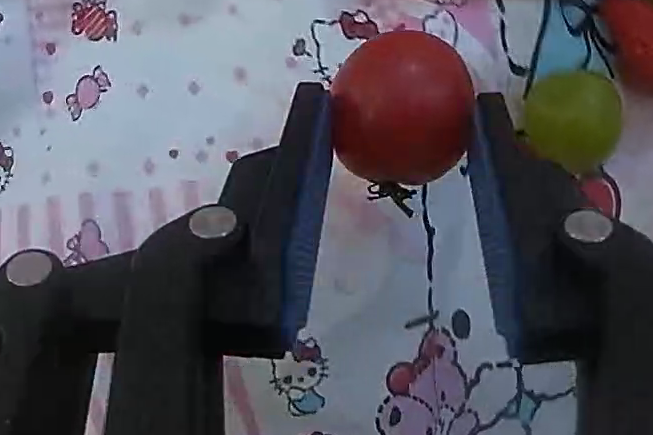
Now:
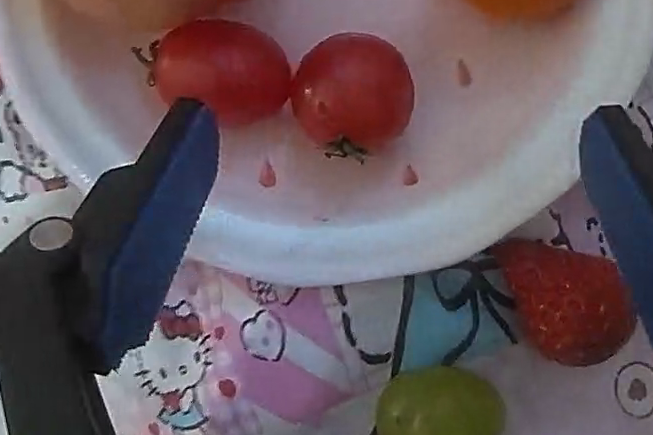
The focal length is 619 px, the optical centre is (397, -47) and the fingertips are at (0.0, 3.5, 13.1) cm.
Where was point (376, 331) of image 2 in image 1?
[520, 46]
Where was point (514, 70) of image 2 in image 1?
out of view
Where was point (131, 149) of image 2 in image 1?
out of view
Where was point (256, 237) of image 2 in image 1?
out of view
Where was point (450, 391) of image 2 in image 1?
[589, 87]
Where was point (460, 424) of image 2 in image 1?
[597, 114]
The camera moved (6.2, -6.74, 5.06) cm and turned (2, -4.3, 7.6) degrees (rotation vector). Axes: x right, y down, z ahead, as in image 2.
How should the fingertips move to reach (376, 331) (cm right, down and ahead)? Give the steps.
Match in image 1: (520, 46)
Lens distortion: too large to triangulate
Depth by eye ≈ 13.4 cm
Right of the camera ≈ -0.5 cm
Down from the camera ≈ 9.5 cm
Offset = (right, down, depth) − fingertips = (-0.5, 9.5, 13.4) − (0.0, 3.5, 13.1) = (-0.5, 6.0, 0.3) cm
Would the fingertips close on that exact spot? no
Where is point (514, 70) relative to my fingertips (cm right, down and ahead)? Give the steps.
Match in image 1: out of view, so can't triangulate
Depth by eye ≈ 17.7 cm
Right of the camera = (x − centre x) × depth / focal length = (514 − 397) × 17.7 / 619 = 3.3 cm
Down from the camera = (y − centre y) × depth / focal length = (70 − (-47)) × 17.7 / 619 = 3.3 cm
Offset = (right, down, depth) − fingertips = (3.3, 3.3, 17.7) − (0.0, 3.5, 13.1) = (3.3, -0.2, 4.6) cm
Would the fingertips close on that exact spot? no
